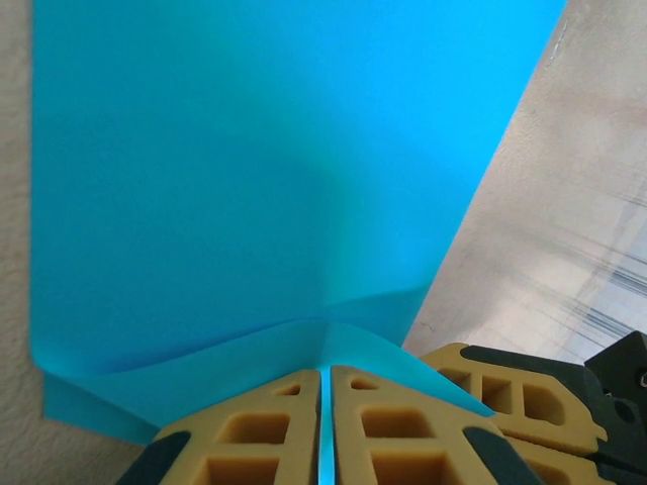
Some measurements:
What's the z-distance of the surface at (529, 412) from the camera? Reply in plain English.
The surface at (529, 412) sits about 11.4 cm away.

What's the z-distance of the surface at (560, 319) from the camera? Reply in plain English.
The surface at (560, 319) sits about 38.3 cm away.

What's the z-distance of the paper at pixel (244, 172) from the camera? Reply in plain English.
The paper at pixel (244, 172) sits about 5.8 cm away.

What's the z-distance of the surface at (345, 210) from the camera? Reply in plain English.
The surface at (345, 210) sits about 7.7 cm away.

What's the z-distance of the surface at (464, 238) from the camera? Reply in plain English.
The surface at (464, 238) sits about 12.7 cm away.

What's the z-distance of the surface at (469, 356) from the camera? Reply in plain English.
The surface at (469, 356) sits about 12.1 cm away.

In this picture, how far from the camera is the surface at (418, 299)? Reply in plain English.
I'd say 12.3 cm.

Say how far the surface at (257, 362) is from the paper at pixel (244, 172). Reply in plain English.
Approximately 3.8 cm.

